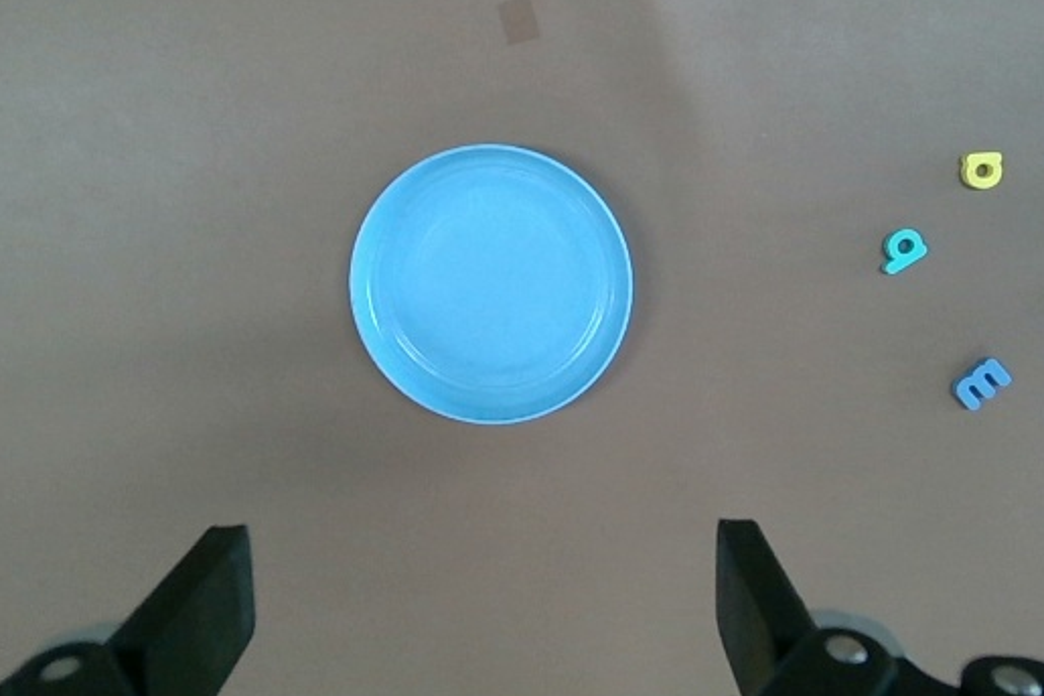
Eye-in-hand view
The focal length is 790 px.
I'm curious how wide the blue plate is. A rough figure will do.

Roughly 8 inches

